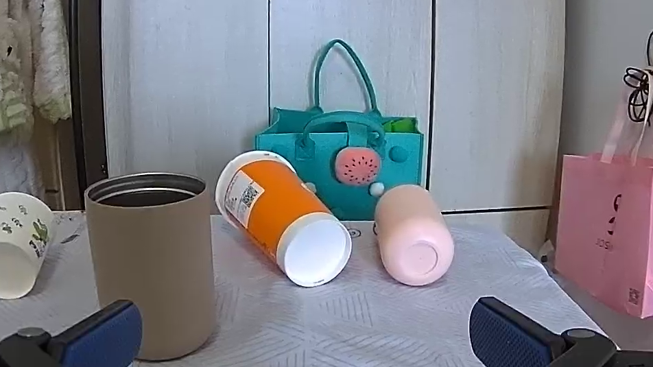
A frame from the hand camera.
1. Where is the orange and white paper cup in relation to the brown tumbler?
The orange and white cup is lying to the right of the brown tumbler.
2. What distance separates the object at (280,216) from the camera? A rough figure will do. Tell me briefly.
Roughly 402 mm from the viewpoint.
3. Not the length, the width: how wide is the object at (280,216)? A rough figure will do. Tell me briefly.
About 65 mm, judging by the image.
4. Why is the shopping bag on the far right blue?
It isn't blue; it's pink.
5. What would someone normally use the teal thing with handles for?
Carrying things
